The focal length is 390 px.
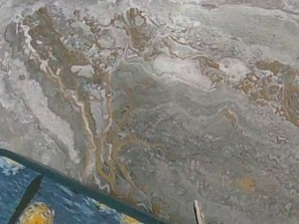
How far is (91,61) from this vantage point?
0.828 ft

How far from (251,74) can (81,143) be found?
0.343 ft

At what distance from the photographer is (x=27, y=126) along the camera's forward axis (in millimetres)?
252

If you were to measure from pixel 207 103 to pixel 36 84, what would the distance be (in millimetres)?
112

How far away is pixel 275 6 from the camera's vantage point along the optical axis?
8.72 inches

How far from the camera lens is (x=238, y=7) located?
0.230 m

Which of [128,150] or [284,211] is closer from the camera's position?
[284,211]

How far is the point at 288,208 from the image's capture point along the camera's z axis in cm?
18.2

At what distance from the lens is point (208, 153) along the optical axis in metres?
0.206

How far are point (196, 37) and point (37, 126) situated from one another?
0.358ft

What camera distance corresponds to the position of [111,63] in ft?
0.810

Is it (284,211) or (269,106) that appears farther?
(269,106)

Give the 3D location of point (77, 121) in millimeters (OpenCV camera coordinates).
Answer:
(-41, 6, 241)

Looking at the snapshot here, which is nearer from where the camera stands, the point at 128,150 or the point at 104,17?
the point at 128,150

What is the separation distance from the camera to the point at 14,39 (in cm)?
28.0

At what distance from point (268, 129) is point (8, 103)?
0.534ft

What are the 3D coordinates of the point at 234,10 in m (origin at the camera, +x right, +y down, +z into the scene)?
(0.050, -0.060, 0.230)

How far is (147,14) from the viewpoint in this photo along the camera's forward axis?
9.85 inches

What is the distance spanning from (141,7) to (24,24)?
0.083 m

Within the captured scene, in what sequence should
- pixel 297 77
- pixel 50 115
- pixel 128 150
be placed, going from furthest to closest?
pixel 50 115 > pixel 128 150 > pixel 297 77

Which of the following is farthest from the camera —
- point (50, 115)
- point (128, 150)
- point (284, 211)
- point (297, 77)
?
point (50, 115)

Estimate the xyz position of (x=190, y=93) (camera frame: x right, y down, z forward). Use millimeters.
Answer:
(24, -11, 222)

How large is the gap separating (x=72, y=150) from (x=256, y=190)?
0.108 metres
